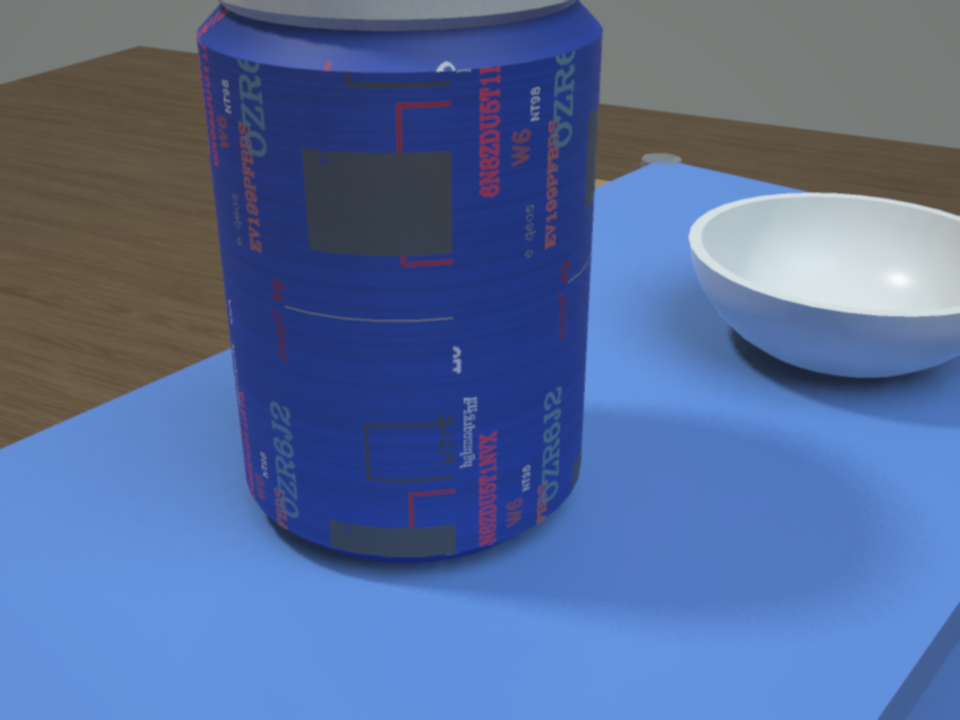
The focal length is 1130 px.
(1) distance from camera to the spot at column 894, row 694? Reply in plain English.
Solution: Looks like 0.183 m.
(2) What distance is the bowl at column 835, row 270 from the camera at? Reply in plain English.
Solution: Roughly 0.315 m.
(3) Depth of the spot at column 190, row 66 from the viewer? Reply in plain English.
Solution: The spot at column 190, row 66 sits about 5.739 m away.
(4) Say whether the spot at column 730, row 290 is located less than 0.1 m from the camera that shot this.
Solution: No.
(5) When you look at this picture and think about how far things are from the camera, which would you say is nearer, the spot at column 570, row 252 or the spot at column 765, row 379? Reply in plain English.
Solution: The spot at column 570, row 252 is nearer.
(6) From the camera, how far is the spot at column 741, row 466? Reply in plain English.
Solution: The spot at column 741, row 466 sits about 0.243 m away.
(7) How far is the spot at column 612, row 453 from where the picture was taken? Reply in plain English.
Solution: Approximately 0.247 m.
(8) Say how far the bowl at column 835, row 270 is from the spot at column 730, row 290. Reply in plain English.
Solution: 0.065 m or so.
